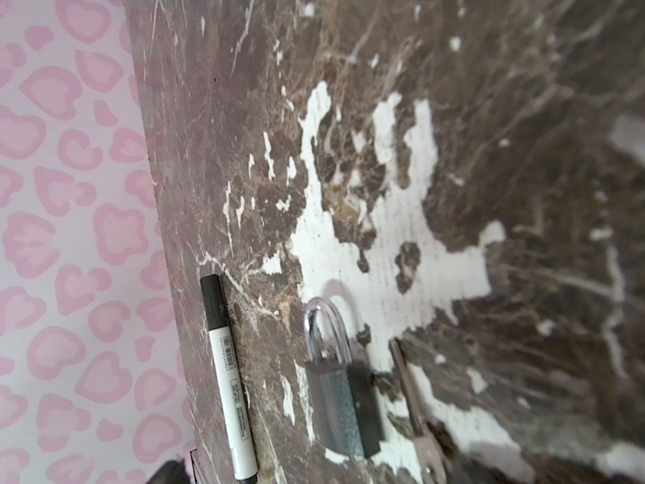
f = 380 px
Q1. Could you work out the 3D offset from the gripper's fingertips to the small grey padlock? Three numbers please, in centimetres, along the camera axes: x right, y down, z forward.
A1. (0.9, -1.1, 3.0)

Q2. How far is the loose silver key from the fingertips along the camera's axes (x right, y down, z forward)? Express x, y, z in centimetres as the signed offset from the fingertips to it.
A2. (2.9, -1.1, 1.5)

